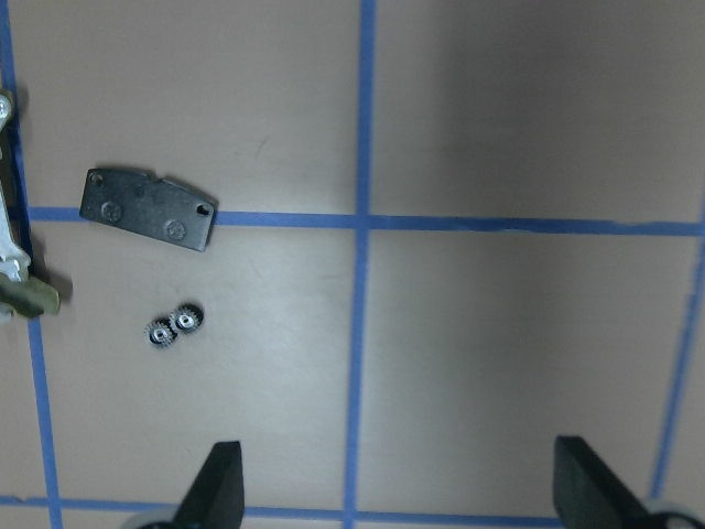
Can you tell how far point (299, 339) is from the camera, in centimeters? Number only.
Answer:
43.3
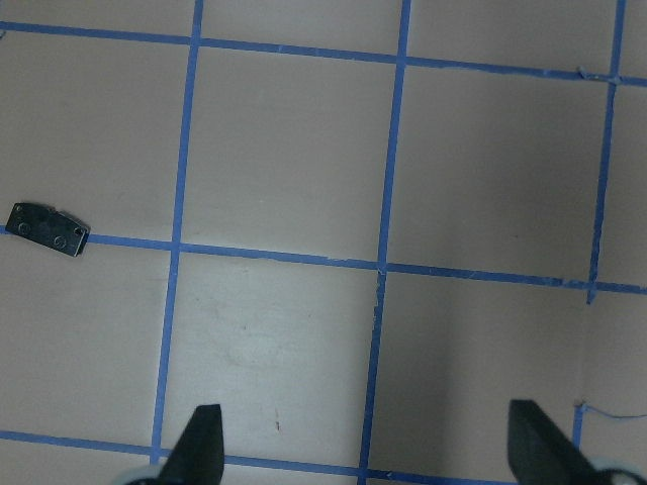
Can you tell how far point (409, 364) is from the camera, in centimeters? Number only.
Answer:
54.0
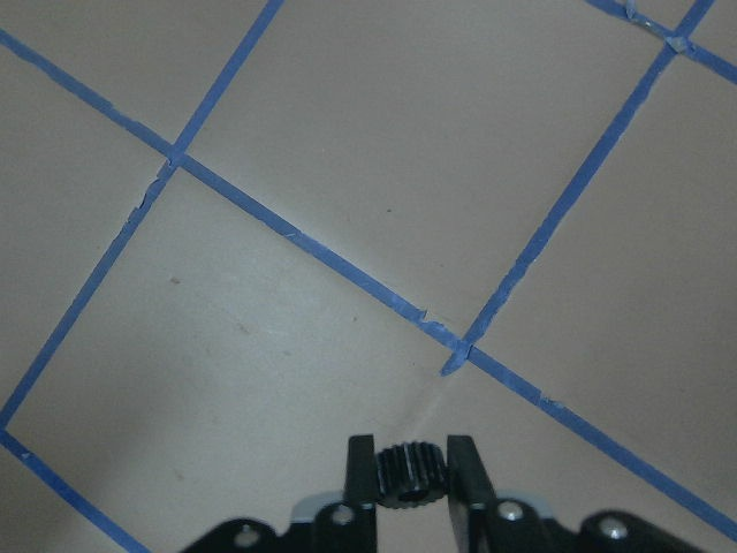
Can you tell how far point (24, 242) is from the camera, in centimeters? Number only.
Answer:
39.3
